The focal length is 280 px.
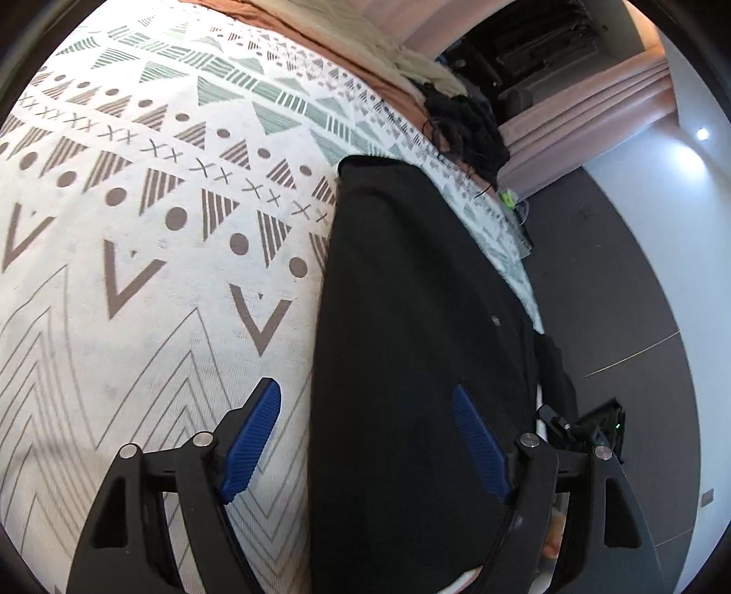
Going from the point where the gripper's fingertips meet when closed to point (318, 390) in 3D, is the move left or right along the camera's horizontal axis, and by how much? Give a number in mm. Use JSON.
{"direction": "left", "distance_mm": 26}

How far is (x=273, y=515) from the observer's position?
11.1 centimetres

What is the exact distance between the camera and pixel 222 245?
0.16 meters

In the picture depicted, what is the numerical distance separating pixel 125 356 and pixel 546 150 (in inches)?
78.65

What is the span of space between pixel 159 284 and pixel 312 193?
0.544 ft

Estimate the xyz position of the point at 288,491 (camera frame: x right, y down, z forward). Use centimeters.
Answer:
(-4.1, 9.9, 12.4)

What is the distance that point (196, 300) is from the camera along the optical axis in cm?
13.3

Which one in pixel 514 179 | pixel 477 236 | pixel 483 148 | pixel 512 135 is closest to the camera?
pixel 477 236

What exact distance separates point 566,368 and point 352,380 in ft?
5.29

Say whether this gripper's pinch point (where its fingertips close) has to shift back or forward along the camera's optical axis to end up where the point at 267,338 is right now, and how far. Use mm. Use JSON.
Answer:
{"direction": "forward", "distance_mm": 25}

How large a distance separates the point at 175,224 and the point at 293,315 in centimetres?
9.6

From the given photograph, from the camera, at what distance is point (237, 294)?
0.502 feet

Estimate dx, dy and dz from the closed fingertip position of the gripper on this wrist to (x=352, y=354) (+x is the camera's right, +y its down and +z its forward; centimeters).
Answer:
(-0.6, -0.8, 3.2)

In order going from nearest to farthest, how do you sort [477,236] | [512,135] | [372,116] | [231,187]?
[231,187] < [372,116] < [477,236] < [512,135]

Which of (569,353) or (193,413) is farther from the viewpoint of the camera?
(569,353)

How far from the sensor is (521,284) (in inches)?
29.23

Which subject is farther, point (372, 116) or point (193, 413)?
point (372, 116)

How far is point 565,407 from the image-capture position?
1.441 ft

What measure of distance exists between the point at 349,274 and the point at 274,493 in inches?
5.57

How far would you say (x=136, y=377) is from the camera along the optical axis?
0.10 meters

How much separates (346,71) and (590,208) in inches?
69.08

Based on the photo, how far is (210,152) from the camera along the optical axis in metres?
0.17

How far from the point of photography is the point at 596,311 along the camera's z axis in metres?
1.19

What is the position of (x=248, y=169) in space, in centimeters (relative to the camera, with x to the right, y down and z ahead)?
(-9.5, -11.5, 19.9)

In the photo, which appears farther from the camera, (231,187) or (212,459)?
(231,187)

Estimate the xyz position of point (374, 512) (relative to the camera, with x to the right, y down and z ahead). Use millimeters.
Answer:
(6, 111, 123)

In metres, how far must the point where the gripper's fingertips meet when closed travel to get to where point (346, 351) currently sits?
0.04
